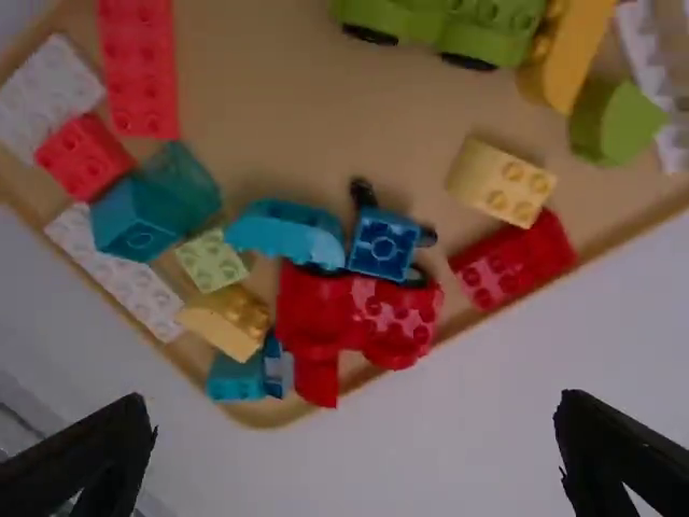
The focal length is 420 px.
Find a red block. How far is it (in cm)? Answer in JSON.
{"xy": [514, 262], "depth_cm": 23.5}
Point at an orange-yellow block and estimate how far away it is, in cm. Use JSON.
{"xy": [570, 52], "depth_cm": 18.3}
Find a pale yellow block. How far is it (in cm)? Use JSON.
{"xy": [503, 181], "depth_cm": 22.0}
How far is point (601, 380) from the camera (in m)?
0.30
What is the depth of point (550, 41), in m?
0.18
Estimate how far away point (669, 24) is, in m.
0.20
